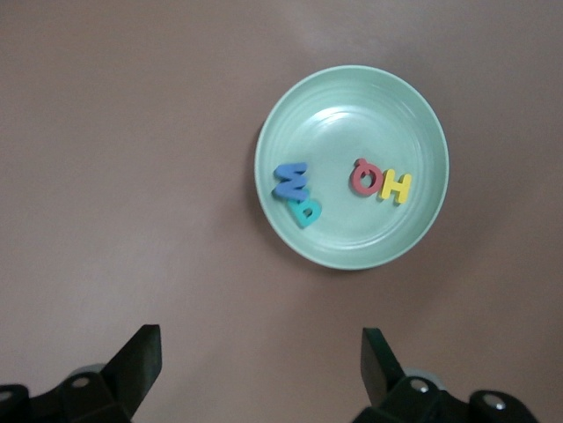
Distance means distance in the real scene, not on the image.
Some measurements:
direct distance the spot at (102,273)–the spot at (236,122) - 19.7 centimetres
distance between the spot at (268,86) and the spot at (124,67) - 13.8 centimetres
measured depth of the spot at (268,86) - 34.2 centimetres
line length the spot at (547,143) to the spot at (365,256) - 25.9 centimetres
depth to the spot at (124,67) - 32.1 centimetres
